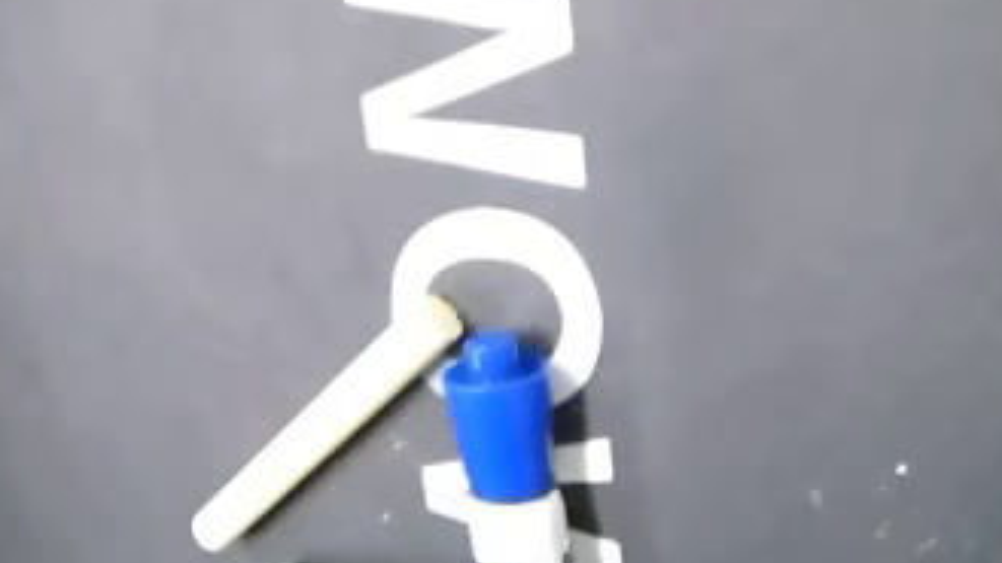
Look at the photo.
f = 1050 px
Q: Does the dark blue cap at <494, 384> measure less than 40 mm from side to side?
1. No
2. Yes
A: 2
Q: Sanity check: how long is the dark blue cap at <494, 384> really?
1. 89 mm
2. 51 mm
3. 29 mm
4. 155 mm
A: 3
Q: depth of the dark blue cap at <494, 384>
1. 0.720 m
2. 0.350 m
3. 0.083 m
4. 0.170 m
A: 4
